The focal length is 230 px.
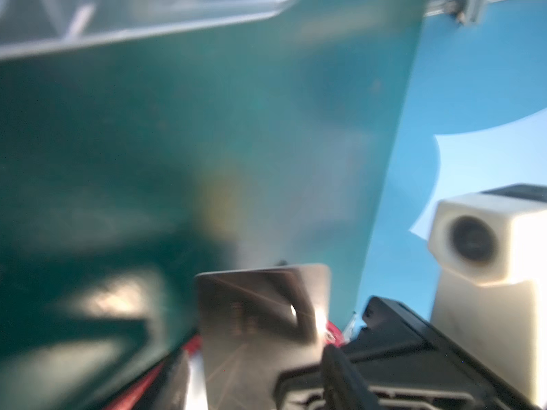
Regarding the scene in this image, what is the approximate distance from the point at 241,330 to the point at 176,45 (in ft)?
0.348

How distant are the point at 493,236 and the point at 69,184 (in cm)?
14.2

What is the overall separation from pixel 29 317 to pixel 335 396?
0.095 metres

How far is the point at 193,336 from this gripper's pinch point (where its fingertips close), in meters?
0.038

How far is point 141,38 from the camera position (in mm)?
67

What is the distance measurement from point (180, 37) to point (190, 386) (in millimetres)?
143

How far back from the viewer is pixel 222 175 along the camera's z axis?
0.351ft

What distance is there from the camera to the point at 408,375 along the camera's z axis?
105mm

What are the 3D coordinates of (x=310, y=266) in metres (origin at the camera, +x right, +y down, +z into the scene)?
(0.017, 0.027, 0.108)

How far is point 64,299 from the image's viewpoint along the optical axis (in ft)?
0.200

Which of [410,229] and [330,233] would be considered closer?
[330,233]

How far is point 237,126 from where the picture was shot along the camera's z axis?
109 mm

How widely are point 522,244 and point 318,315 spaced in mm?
79

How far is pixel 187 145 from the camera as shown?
0.087m

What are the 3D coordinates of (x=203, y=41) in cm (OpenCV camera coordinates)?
(-2.6, -5.6, 8.5)

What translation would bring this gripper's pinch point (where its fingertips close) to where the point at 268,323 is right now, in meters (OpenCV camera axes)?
(0.006, -0.005, 0.009)

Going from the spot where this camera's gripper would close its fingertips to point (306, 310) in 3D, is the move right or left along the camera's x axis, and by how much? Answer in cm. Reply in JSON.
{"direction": "right", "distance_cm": 2.3}

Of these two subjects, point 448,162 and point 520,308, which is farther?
point 448,162

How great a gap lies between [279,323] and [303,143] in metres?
0.116

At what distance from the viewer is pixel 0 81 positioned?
4.5 cm

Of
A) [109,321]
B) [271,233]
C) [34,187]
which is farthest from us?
[271,233]

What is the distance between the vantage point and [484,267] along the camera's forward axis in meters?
0.095

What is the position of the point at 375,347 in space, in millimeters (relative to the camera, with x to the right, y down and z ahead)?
(52, 69, 119)

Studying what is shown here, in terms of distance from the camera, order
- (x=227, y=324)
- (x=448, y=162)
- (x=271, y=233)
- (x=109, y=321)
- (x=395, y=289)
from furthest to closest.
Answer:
(x=395, y=289) → (x=448, y=162) → (x=271, y=233) → (x=227, y=324) → (x=109, y=321)

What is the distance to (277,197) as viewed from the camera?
155mm

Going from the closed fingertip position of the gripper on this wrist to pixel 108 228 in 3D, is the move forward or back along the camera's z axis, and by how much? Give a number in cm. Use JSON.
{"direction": "back", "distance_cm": 2.4}

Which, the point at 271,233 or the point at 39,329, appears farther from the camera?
the point at 271,233
